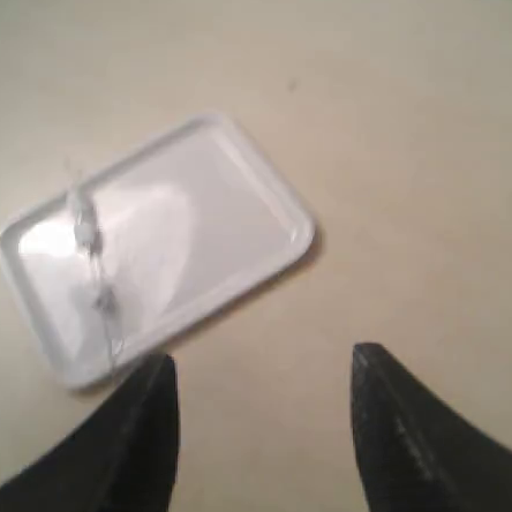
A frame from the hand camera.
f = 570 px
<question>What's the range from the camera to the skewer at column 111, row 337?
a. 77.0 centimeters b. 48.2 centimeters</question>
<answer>b</answer>
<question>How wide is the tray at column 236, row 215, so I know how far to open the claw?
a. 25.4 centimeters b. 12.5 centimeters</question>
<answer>a</answer>
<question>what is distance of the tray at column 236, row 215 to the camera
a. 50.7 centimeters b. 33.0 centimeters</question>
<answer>a</answer>
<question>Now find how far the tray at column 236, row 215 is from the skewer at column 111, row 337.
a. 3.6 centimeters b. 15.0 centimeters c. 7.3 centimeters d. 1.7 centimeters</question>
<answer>b</answer>
